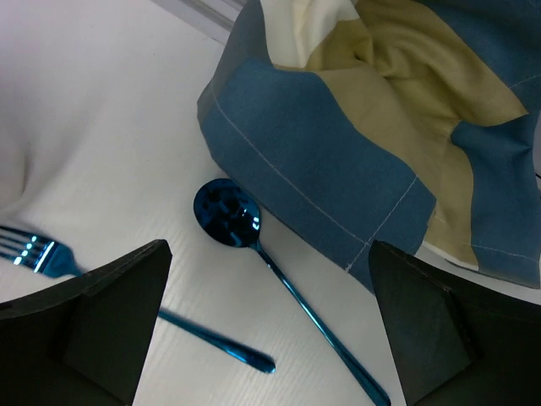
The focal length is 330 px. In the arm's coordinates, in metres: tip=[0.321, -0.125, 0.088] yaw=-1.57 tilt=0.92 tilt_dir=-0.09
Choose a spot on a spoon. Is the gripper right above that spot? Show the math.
Spoon: pixel (226, 214)
Where the gripper would land: (255, 238)
Gap right in the image: about -0.021 m
Gap up in the image: about 0.017 m
Image right, in the arm's axes = (cos(yaw), sin(yaw)) = (cos(-1.57), sin(-1.57)) = (0.001, -1.000)
Image up, in the arm's axes = (-sin(yaw), cos(yaw)) = (1.000, 0.001)
Move = gap right * image right + gap up * image up = -0.021 * (0.001, -1.000) + 0.017 * (1.000, 0.001) = (0.017, 0.021) m
Goal = tip + move = (0.321, -0.125) + (0.017, 0.021) = (0.338, -0.104) m
Distance to move = sqrt(0.017^2 + 0.021^2) = 0.027 m
Lined up (within 0.02 m)? 0.027 >= 0.02, so no
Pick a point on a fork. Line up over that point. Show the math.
Fork: pixel (34, 255)
Where the gripper would land: (255, 238)
Gap right in the image: about -0.149 m
Gap up in the image: about -0.009 m
Image right, in the arm's axes = (cos(yaw), sin(yaw)) = (cos(-1.57), sin(-1.57)) = (0.001, -1.000)
Image up, in the arm's axes = (-sin(yaw), cos(yaw)) = (1.000, 0.001)
Move = gap right * image right + gap up * image up = -0.149 * (0.001, -1.000) + (-0.009) * (1.000, 0.001) = (-0.009, 0.149) m
Goal = tip + move = (0.321, -0.125) + (-0.009, 0.149) = (0.312, 0.024) m
Distance to move = sqrt((-0.009)^2 + 0.149^2) = 0.149 m
Lined up before moving (within 0.02 m)? 0.149 >= 0.02, so no
